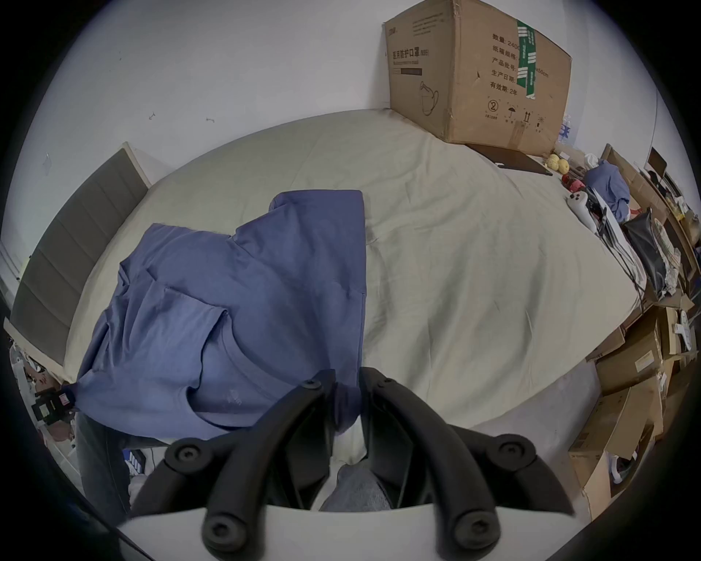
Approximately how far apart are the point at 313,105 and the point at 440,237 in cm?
99.3

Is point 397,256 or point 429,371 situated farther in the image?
point 397,256

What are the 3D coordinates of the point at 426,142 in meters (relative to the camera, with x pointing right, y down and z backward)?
(0.210, -0.384, -0.468)

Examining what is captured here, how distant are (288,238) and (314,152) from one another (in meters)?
0.35

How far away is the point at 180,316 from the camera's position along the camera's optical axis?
0.21 metres

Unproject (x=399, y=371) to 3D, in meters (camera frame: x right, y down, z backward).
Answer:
(0.045, 0.085, -0.179)

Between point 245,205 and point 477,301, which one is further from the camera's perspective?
point 245,205

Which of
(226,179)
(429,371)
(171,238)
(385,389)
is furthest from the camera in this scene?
(226,179)

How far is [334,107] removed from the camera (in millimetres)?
795

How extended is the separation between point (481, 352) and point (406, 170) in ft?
1.16

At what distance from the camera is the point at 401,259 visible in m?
0.25

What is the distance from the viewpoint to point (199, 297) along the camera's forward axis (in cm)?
23.3

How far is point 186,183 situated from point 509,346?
3.162 ft

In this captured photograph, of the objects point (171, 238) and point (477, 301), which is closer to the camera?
point (477, 301)

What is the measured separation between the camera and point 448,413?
0.498 feet

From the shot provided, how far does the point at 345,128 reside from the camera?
23.24 inches

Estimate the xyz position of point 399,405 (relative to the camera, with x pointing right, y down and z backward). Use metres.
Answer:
(0.018, 0.046, -0.067)

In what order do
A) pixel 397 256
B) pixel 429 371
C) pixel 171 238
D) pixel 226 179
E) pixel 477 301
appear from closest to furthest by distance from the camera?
pixel 429 371 < pixel 477 301 < pixel 397 256 < pixel 171 238 < pixel 226 179

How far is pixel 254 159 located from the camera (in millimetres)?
519

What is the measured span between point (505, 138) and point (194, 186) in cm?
102.5

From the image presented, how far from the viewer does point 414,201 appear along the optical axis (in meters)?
0.31

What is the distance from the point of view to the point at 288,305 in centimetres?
21.0

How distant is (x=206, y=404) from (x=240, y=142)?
994 millimetres
